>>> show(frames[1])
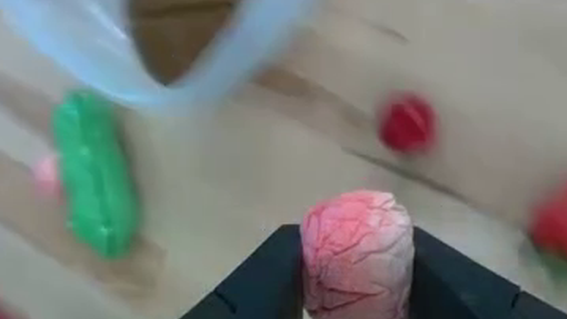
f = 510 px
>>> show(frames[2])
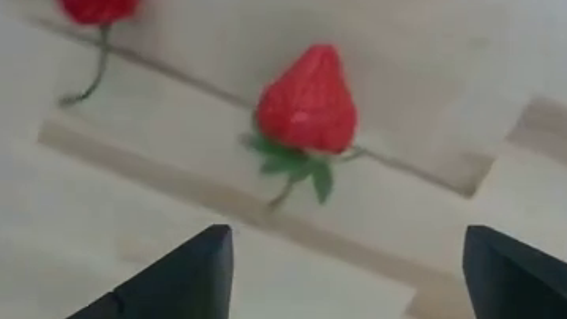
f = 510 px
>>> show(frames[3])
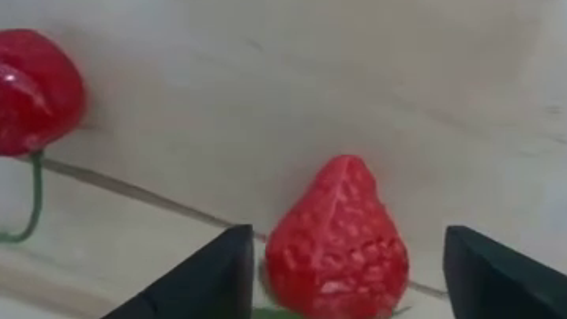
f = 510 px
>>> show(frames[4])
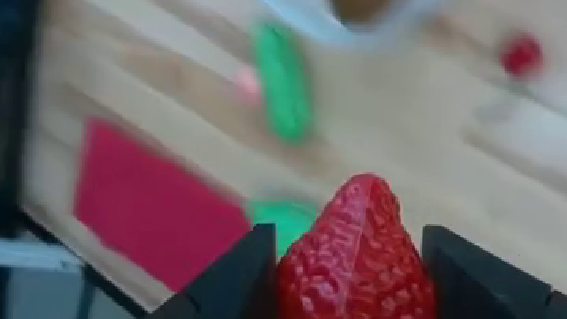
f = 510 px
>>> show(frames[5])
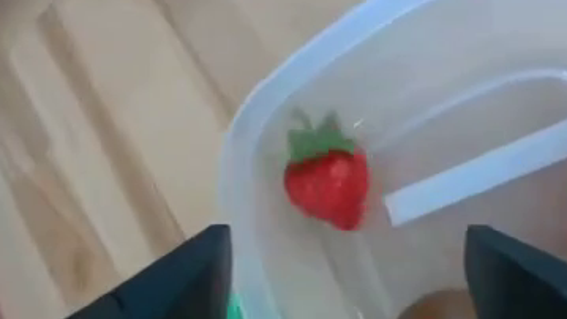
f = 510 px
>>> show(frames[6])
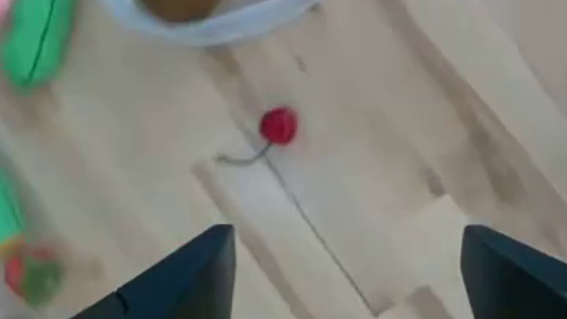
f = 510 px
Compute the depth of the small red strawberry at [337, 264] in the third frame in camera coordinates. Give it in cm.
roughly 10.2 cm
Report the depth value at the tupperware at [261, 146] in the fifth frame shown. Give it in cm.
roughly 18.9 cm
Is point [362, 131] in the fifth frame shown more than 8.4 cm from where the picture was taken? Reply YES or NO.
YES
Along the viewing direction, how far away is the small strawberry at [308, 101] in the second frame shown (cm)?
roughly 15.3 cm
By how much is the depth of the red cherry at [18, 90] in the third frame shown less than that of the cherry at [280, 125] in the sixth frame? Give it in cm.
21.8 cm
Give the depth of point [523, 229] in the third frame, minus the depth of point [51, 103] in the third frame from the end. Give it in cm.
-41.7 cm
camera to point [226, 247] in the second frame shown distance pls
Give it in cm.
roughly 9.8 cm
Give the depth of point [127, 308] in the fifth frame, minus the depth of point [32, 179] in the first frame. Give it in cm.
-24.1 cm
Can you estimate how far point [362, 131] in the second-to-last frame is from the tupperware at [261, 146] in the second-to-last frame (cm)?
roughly 4.2 cm
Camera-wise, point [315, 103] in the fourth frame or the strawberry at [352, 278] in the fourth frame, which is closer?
the strawberry at [352, 278] in the fourth frame
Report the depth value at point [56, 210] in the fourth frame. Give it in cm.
roughly 57.9 cm
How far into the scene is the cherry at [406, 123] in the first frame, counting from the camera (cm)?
roughly 20.2 cm
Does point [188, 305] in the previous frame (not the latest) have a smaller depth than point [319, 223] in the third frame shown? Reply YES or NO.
YES
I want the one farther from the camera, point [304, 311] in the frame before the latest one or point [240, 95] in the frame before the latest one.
point [240, 95] in the frame before the latest one
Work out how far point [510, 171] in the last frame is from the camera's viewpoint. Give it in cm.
roughly 32.7 cm
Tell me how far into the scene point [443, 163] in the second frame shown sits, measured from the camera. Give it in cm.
roughly 18.0 cm
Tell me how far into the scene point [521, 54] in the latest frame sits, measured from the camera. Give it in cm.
roughly 32.0 cm
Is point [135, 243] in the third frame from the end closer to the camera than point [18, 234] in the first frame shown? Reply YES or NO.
NO
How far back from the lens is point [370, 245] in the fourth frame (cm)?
roughly 9.8 cm
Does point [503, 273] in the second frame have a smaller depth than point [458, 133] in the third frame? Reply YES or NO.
YES
